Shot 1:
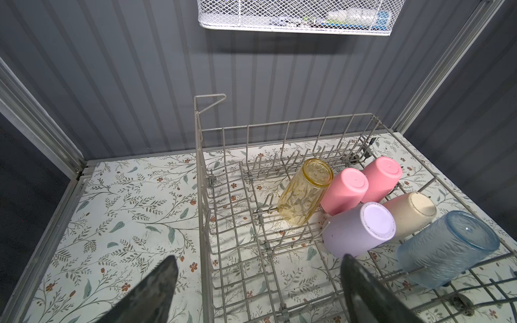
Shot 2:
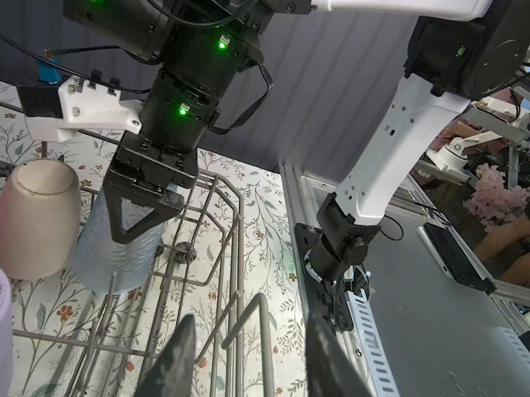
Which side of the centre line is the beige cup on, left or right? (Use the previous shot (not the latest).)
right
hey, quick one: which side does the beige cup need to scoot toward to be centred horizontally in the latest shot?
right
